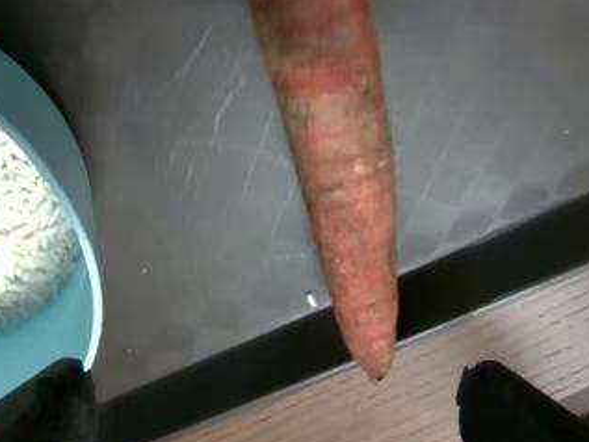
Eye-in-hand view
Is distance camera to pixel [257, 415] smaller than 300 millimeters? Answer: Yes
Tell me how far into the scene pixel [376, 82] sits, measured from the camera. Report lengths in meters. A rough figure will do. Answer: It's 0.13 meters away.
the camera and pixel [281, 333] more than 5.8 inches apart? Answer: Yes
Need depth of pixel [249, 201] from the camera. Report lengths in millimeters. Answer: It's about 170 millimeters away.
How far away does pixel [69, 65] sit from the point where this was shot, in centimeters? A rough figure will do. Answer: Close to 14 centimeters.
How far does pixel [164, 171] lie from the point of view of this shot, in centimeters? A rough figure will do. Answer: 16 centimeters from the camera.
